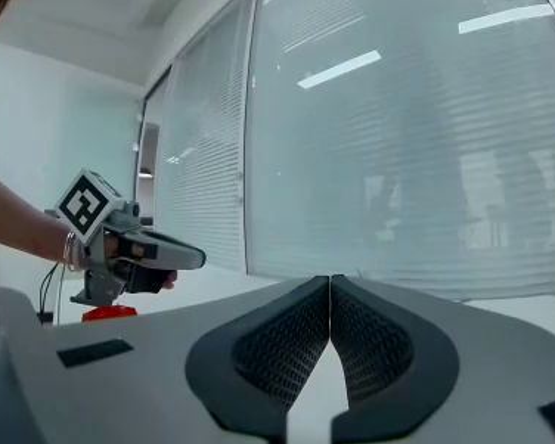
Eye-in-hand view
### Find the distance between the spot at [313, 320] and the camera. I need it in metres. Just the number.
0.099

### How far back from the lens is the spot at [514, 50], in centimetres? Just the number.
21.3

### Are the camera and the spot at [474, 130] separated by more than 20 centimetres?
Yes

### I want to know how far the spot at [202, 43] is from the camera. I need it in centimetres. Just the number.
127.0

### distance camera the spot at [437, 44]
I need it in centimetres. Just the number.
33.7

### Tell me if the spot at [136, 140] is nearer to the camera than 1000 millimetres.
No

